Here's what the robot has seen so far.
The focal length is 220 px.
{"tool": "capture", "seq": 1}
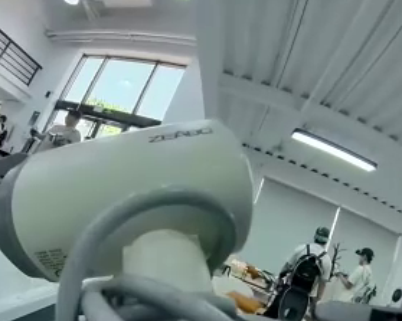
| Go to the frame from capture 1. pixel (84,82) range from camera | 5.7m |
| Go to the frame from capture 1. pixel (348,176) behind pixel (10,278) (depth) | 3.5m |
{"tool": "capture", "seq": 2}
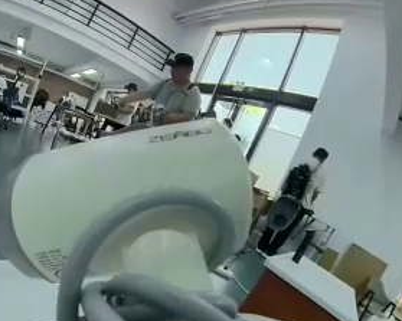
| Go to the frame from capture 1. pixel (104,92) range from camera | 5.6m |
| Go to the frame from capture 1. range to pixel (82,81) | 5.8m |
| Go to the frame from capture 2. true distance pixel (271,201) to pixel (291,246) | 0.8m |
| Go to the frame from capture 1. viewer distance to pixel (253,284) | 3.6m |
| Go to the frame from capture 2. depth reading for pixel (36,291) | 0.2m |
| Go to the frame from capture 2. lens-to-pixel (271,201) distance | 3.5m |
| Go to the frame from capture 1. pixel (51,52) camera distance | 5.8m |
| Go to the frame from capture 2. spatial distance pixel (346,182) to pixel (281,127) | 1.7m |
